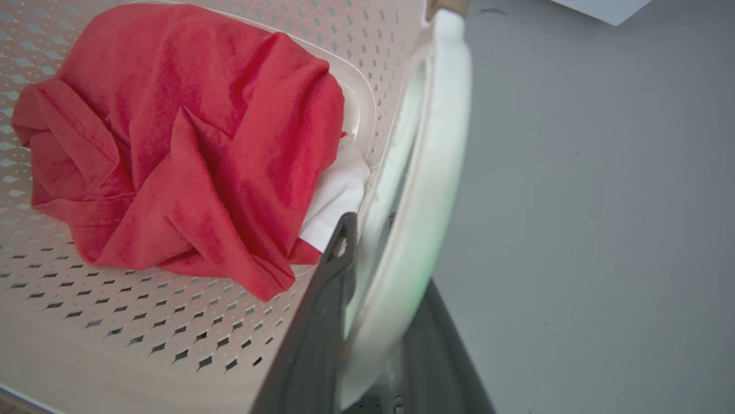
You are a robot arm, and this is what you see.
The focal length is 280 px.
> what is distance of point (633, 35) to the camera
~42.5 cm.
